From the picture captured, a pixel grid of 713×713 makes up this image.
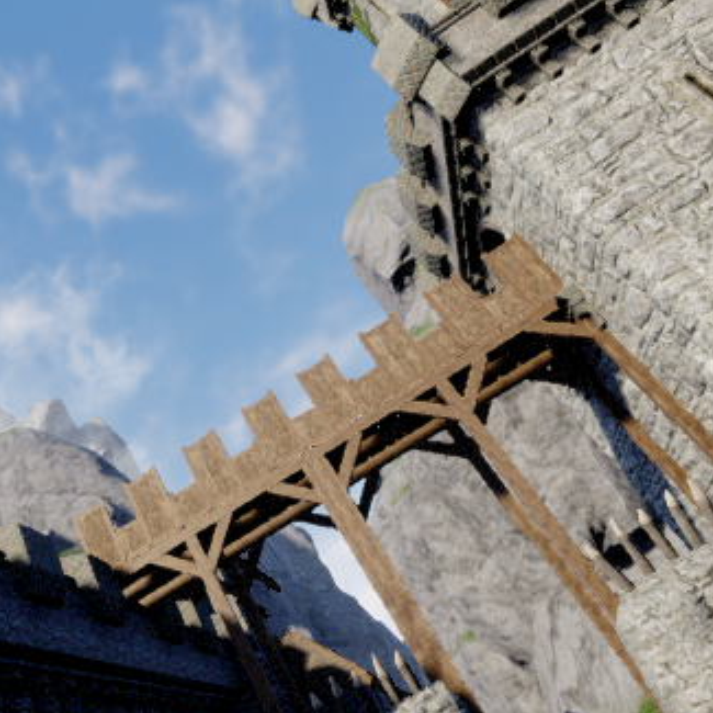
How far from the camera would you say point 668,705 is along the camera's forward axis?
47.7 feet

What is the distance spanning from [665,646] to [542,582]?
3551 centimetres

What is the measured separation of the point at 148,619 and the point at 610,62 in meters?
19.2

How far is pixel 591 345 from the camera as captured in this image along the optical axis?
20296 mm

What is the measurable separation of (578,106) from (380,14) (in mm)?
14499

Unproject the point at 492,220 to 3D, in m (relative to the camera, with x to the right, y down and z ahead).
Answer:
(3.65, -3.63, 21.94)

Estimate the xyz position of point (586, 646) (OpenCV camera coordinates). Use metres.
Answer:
(14.01, 18.22, 44.03)

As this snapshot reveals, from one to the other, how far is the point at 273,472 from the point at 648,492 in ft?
38.3

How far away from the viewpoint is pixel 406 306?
77225 mm

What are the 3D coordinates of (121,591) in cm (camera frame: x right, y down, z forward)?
(-658, 660, 1814)

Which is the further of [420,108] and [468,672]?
[468,672]

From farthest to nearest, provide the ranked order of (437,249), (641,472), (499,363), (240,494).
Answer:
(437,249) > (641,472) > (499,363) > (240,494)

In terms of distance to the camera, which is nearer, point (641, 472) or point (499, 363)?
point (499, 363)

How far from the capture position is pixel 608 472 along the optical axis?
44.1 meters

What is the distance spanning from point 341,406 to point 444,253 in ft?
28.5

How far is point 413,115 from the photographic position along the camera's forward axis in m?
21.7

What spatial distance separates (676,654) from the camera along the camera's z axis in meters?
14.6

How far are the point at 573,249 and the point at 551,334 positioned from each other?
7.30 ft

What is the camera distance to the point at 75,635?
1526cm

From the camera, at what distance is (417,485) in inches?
2363

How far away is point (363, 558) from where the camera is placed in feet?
57.0

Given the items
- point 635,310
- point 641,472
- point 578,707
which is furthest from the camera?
point 578,707
